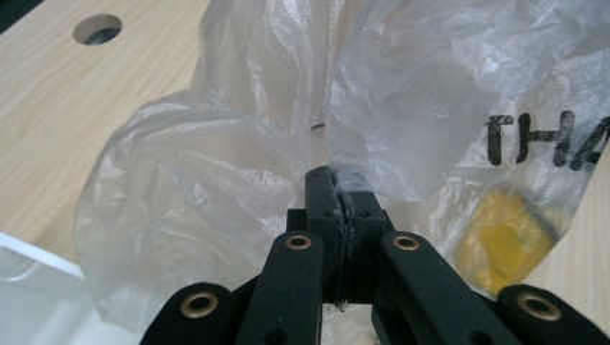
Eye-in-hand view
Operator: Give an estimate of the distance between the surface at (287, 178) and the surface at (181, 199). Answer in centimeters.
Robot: The distance is about 5.4 centimeters.
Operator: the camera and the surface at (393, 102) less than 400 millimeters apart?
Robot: Yes
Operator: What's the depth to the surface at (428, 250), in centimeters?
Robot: Roughly 7.1 centimeters.
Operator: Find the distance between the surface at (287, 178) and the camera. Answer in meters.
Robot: 0.161 meters.
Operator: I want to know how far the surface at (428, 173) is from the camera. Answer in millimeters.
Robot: 161 millimeters.
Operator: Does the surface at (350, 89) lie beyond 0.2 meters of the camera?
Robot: No
